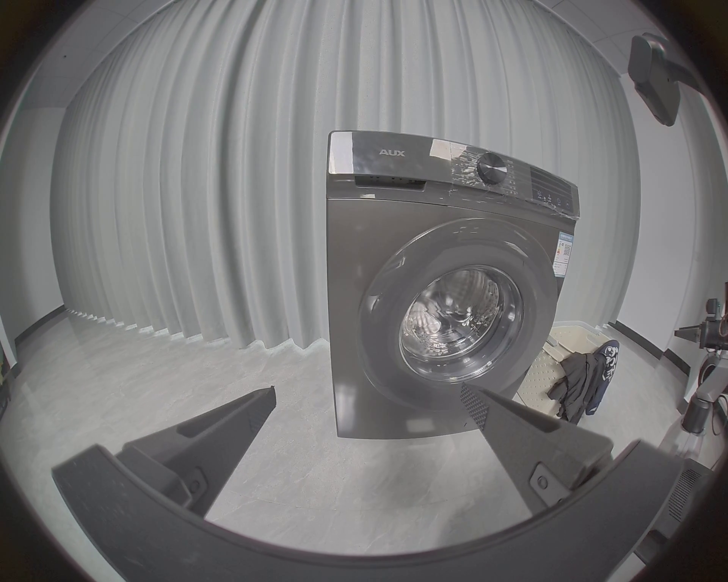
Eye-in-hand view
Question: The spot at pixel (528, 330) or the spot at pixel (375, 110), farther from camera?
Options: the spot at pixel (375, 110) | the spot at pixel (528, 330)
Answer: the spot at pixel (375, 110)

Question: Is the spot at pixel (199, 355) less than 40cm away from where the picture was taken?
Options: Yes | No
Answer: No

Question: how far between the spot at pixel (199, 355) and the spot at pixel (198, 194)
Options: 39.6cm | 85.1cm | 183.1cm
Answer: 85.1cm

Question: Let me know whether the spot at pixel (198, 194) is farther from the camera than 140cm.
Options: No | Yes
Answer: No

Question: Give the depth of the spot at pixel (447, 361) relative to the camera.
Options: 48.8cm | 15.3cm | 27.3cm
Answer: 48.8cm

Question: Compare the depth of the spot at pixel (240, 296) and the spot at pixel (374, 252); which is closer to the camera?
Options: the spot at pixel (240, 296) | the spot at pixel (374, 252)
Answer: the spot at pixel (374, 252)

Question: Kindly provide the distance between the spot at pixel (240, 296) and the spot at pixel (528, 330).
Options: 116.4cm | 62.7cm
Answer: 116.4cm

